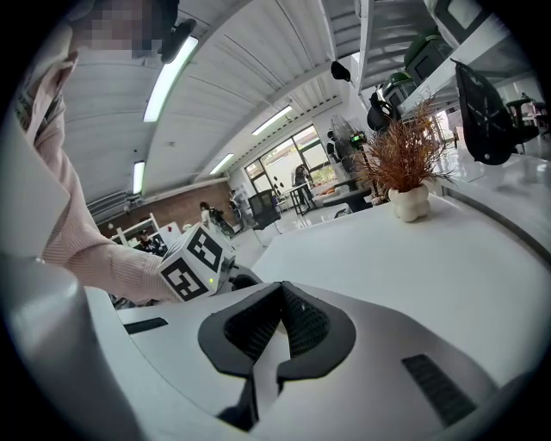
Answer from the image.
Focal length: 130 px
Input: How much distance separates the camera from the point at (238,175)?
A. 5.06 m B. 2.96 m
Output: A
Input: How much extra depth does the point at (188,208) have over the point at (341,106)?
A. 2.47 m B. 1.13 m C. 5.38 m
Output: B
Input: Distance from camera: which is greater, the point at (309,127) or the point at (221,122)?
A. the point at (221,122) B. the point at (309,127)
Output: B
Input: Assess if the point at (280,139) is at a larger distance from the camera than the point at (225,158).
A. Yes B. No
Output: A
